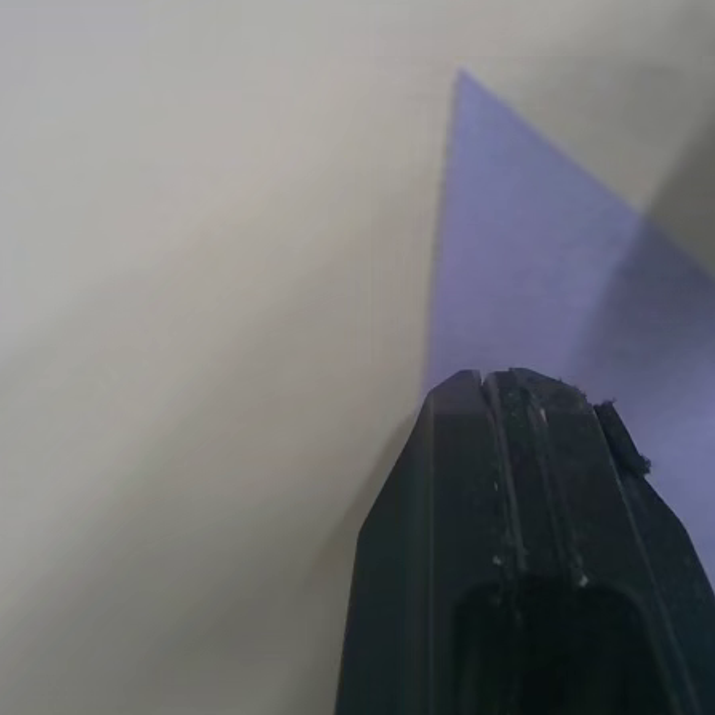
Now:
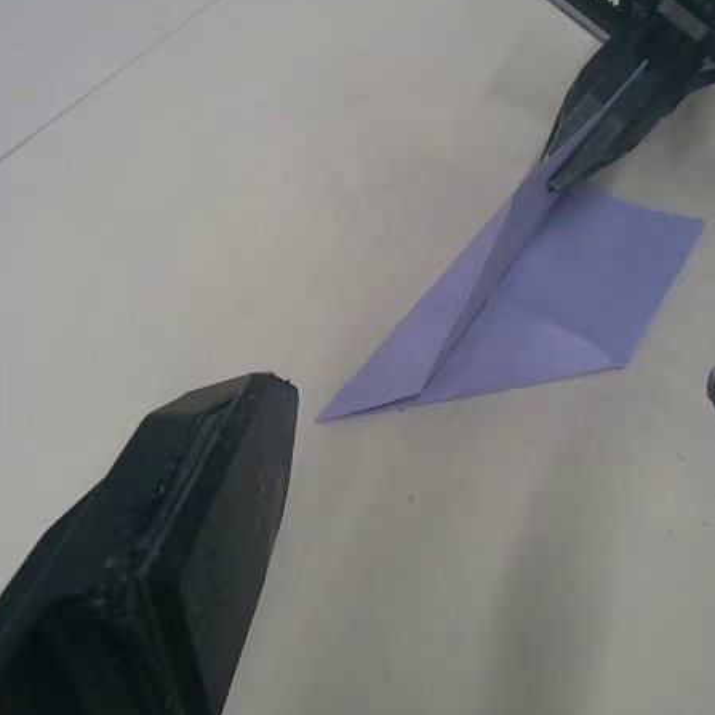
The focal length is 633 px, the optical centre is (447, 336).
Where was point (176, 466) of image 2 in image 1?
on the gripper
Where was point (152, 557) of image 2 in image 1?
on the gripper
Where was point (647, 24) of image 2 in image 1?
moved
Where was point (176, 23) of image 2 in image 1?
out of view
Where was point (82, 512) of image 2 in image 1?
on the gripper
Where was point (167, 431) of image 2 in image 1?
on the gripper
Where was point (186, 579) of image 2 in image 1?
on the gripper
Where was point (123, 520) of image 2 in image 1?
on the gripper
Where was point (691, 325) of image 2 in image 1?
out of view
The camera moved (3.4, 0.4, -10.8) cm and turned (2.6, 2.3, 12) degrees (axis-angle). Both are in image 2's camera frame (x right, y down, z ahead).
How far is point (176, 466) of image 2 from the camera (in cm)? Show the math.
Same point in image 1: it moves with the camera, so can't triangulate
Estimated depth ≈ 6.5 cm
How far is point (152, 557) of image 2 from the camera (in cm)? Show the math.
Same point in image 1: it moves with the camera, so can't triangulate
Estimated depth ≈ 5.6 cm
